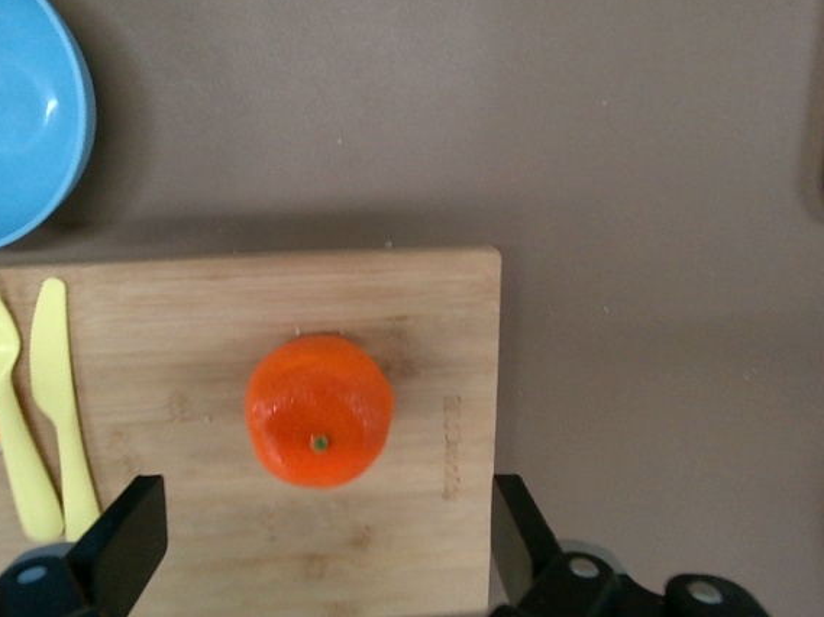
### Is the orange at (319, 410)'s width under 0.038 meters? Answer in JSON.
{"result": false}

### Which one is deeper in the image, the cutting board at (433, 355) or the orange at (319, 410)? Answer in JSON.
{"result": "cutting board"}

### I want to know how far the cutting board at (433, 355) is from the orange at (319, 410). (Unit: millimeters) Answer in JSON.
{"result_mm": 83}

